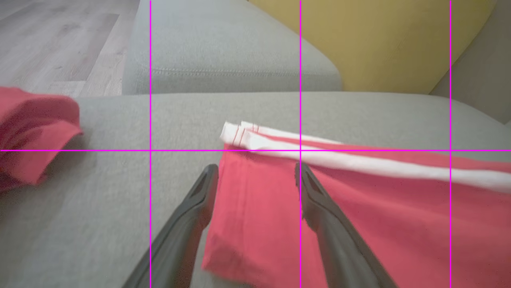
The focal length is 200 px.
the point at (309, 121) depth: 244 mm
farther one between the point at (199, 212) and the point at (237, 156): the point at (237, 156)
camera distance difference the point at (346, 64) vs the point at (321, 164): 435 mm
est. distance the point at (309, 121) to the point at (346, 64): 461 mm
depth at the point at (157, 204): 134 mm
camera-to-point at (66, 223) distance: 116 mm
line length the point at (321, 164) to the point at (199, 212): 106 mm
